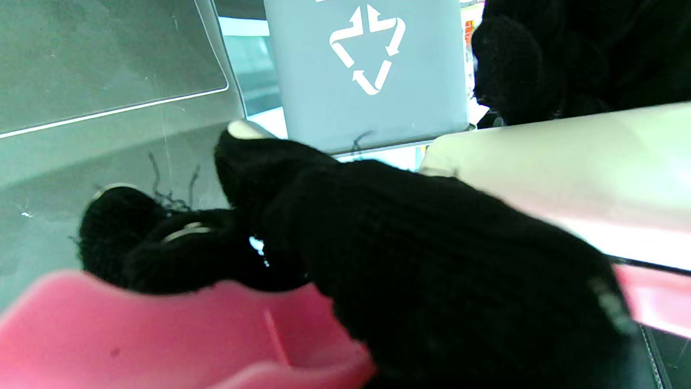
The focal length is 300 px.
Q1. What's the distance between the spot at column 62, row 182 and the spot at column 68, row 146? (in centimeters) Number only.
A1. 3.8

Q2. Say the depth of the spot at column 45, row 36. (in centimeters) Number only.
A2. 29.1

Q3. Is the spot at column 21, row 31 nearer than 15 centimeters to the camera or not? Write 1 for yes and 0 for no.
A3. 0

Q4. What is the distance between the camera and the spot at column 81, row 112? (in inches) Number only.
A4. 12.3

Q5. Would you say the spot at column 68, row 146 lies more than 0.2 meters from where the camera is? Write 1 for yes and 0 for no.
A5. 1

